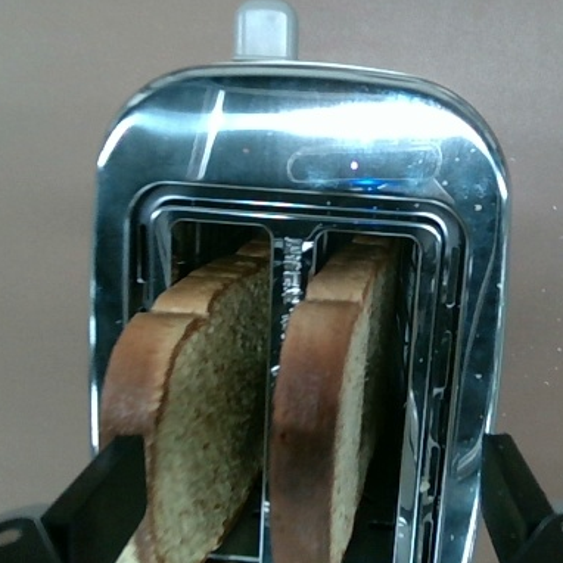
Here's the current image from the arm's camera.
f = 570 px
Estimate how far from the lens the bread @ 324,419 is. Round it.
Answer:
16 centimetres
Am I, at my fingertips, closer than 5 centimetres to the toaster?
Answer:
nope
